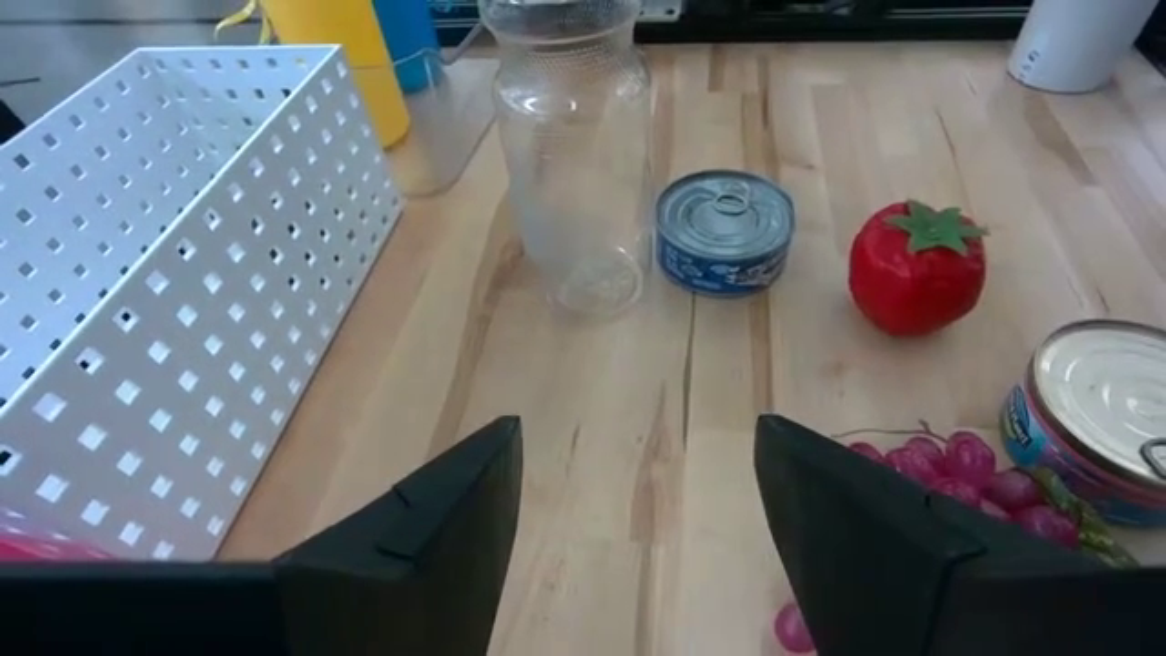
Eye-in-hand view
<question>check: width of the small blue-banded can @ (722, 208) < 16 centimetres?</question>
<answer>Yes.</answer>
